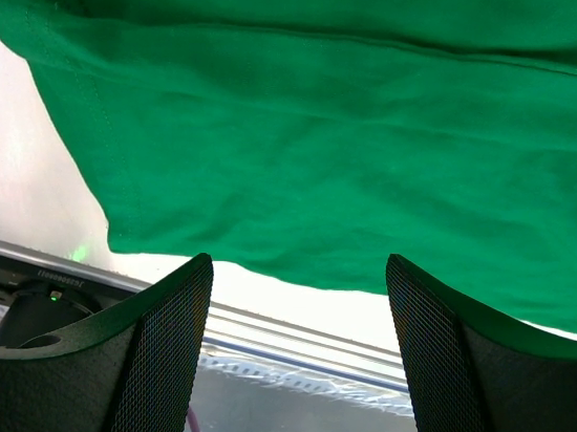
Tell me how far into the scene the surface at (194, 147) sits, measured from the camera. No need to be exact. Spell it out. -> Eight inches.
how far is the surface at (316, 364) from the green t-shirt at (369, 148) in real life
No need to be exact. Spell it out. -> Ten inches.
Range to the green t-shirt at (369, 148)? No need to be exact. Spell it out. -> Seven inches.
If you stretched a string from the surface at (142, 62) straight to the surface at (188, 362), how long would it be? No need to be exact. Spell it out. -> Five inches.
What distance separates the surface at (291, 319) from the camera? No need to be exact. Spell it out. -> Thirteen inches.
From this vantage point, how far off is the surface at (188, 362)? No need to be exact. Spell it out. -> Five inches.
